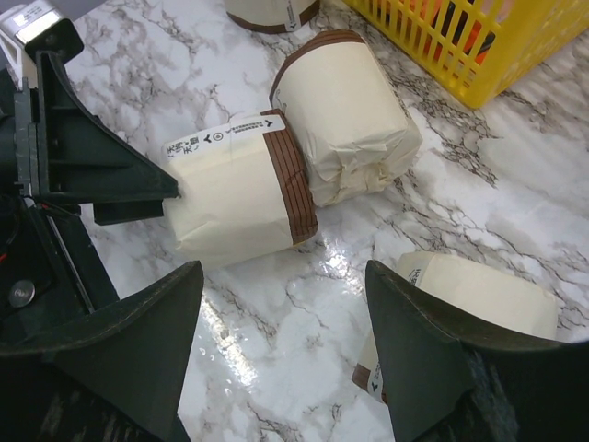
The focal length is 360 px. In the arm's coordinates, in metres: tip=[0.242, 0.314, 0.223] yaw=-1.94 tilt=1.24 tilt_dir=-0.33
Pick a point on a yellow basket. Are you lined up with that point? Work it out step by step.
Yellow basket: at (500, 39)
Spot straight below the gripper: (318, 322)
Offset right in the picture ≈ 0.160 m
Offset up in the picture ≈ 0.202 m
Picture right, in the arm's axes = (cos(yaw), sin(yaw)) = (cos(-1.94), sin(-1.94)) = (-0.361, -0.933)
Picture up, in the arm's axes = (-sin(yaw), cos(yaw)) = (0.933, -0.361)
Move = offset right × picture right + offset up × picture up = 0.160 × (-0.361, -0.933) + 0.202 × (0.933, -0.361) = (0.131, -0.222) m
Goal = tip + move = (0.242, 0.314) + (0.131, -0.222) = (0.373, 0.092) m
Distance to move = √(0.131² + (-0.222)²) = 0.258 m
Lined up (within 0.02 m)? 0.258 ≥ 0.02, so no
